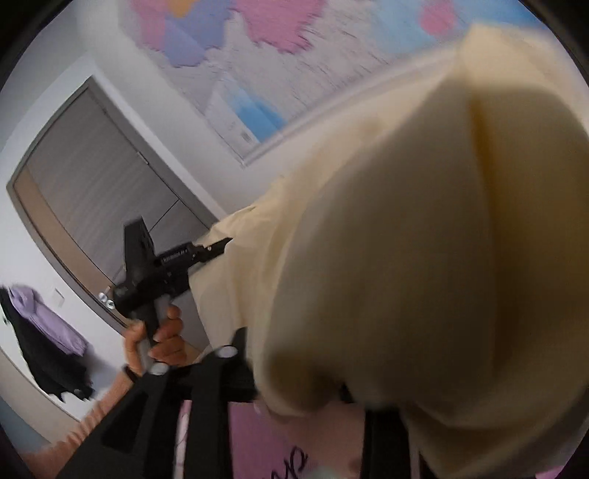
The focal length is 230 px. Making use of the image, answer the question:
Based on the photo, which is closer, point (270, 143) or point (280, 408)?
point (280, 408)

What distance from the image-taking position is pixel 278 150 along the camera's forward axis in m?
0.371

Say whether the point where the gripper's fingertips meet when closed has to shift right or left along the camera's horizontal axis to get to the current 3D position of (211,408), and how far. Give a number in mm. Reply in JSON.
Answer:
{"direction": "left", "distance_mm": 25}

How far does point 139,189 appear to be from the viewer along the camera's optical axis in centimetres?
92.9

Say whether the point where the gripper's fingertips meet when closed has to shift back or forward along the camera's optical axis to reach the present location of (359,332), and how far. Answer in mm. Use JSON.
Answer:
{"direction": "back", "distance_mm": 70}

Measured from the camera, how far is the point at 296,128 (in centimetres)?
29.2

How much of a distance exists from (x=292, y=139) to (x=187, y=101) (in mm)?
327

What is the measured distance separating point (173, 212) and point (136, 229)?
918mm

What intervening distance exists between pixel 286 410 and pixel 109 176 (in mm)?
1294

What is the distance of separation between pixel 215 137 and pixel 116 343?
127.0cm

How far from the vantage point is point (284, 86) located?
232mm

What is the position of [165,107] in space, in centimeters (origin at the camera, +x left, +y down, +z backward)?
(40.7, -45.4, -50.4)

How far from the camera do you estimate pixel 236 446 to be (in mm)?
142

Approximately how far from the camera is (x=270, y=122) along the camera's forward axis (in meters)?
0.318

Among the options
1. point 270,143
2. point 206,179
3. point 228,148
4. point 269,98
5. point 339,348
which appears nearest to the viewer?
point 339,348

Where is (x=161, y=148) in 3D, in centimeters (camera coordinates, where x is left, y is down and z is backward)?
(68.3, -53.2, -90.3)

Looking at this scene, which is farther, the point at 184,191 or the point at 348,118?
the point at 184,191

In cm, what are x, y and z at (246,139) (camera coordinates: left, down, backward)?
(10.2, -23.1, -40.7)

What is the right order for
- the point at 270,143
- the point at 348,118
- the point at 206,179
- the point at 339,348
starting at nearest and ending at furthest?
the point at 339,348, the point at 348,118, the point at 270,143, the point at 206,179

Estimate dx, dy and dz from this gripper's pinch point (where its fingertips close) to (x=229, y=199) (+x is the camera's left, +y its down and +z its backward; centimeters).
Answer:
(27.9, -26.3, -76.6)

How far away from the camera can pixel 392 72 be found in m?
0.137

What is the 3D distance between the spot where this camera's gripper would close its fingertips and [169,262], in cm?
19.4

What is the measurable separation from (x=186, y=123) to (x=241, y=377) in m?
0.689

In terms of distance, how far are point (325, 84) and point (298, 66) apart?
4.0 centimetres

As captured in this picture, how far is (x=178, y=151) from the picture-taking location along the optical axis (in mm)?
818

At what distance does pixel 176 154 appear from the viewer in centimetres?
89.0
